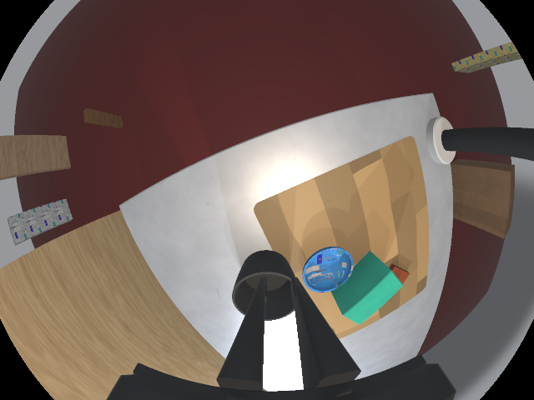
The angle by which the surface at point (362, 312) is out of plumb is 90 degrees.
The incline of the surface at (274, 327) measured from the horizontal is 0 degrees.
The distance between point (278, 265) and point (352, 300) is 0.129 m.
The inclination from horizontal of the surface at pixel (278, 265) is 85 degrees.
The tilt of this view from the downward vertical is 12 degrees.
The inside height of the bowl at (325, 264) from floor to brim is 0.018 m.
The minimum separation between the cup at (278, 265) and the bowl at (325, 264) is 0.013 m.
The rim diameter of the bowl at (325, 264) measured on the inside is 0.073 m.
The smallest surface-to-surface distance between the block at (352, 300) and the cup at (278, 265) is 0.075 m.
